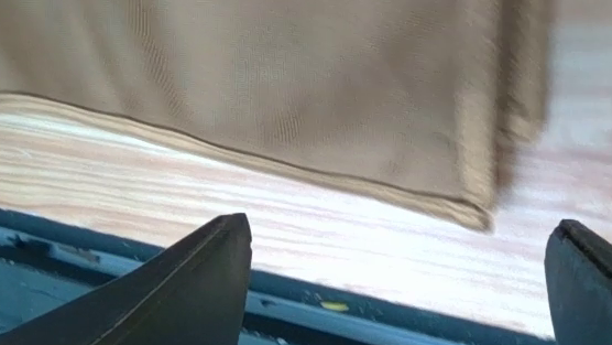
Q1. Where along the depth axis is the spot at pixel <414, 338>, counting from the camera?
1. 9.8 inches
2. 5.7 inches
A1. 1.

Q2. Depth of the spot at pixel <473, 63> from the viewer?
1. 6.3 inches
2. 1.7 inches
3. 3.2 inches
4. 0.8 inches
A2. 1.

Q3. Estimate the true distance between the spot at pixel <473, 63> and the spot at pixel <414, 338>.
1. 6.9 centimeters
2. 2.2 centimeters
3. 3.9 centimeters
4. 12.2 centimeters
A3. 4.

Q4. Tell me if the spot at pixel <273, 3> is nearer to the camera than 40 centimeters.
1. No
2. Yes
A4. 2.

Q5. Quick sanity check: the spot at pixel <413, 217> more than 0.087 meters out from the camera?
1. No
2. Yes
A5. 2.

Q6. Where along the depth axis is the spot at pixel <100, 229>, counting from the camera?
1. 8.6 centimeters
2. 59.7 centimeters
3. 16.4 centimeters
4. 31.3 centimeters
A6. 4.

